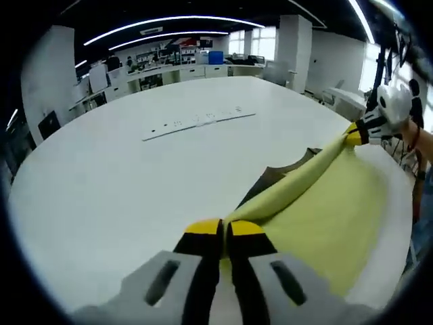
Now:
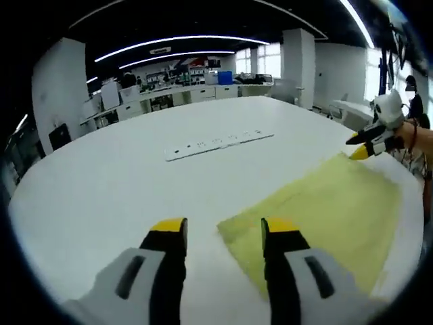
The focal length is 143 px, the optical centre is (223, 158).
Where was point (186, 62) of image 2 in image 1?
[177, 42]
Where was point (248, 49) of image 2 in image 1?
[242, 31]
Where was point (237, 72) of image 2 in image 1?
[230, 52]
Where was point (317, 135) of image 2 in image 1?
[303, 118]
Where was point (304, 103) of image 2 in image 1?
[296, 87]
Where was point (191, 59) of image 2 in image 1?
[183, 39]
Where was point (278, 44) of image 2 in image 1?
[274, 28]
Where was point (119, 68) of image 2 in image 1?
[108, 49]
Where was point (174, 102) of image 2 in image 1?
[164, 81]
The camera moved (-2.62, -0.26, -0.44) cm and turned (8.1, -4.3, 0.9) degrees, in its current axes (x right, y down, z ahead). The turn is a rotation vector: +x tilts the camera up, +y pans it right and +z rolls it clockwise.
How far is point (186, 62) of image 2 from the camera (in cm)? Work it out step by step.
Same point in image 1: (177, 42)
Lens distortion: too large to triangulate
Depth by eye ≈ 540.5 cm
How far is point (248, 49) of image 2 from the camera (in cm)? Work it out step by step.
Same point in image 1: (242, 31)
Lens distortion: too large to triangulate
Depth by eye ≈ 521.5 cm
